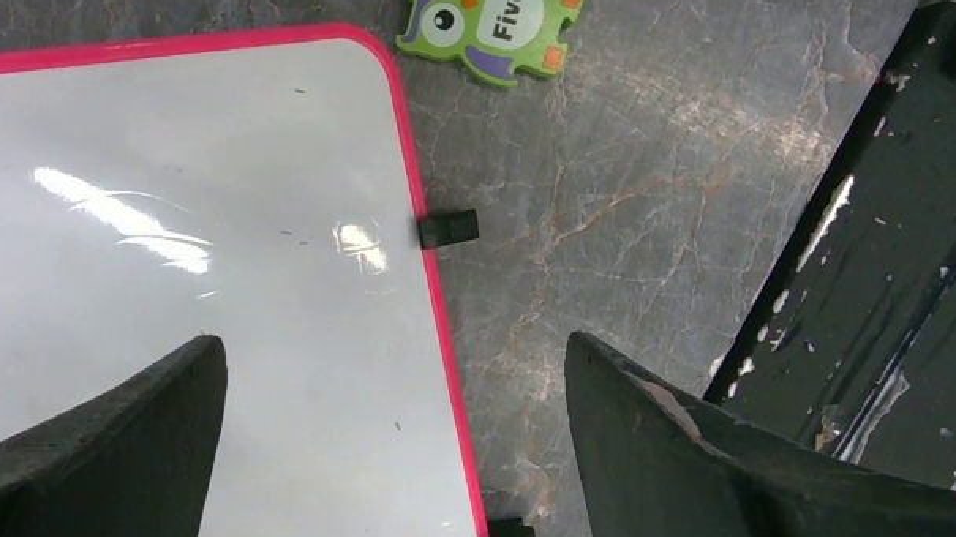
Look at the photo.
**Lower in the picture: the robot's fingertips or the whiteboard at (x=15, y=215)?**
the robot's fingertips

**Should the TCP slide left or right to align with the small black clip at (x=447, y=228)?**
right

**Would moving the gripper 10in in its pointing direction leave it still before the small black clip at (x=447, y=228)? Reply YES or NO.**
NO

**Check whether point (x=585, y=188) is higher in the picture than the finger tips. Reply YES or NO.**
YES

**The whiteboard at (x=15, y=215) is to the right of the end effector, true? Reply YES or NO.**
NO

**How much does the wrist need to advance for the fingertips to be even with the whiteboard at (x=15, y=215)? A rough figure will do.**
2in

